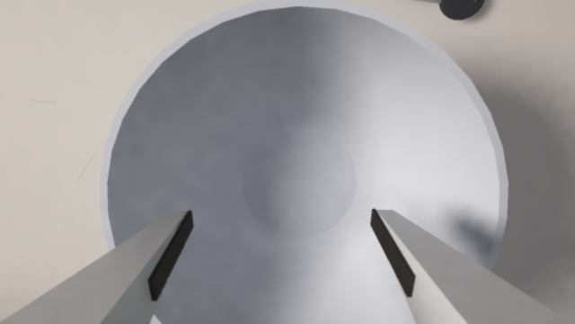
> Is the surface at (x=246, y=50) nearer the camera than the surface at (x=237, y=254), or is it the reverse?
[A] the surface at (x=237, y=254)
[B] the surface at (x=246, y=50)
[B]
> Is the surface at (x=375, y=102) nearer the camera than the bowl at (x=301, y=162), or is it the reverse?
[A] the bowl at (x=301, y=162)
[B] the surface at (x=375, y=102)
[B]
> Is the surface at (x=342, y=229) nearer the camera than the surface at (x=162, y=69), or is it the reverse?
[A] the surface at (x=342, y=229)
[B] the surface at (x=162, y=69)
[B]
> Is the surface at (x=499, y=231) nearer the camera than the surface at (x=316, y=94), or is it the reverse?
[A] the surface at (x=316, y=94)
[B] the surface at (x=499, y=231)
[B]
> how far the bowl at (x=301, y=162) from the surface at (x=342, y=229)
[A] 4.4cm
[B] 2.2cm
[A]
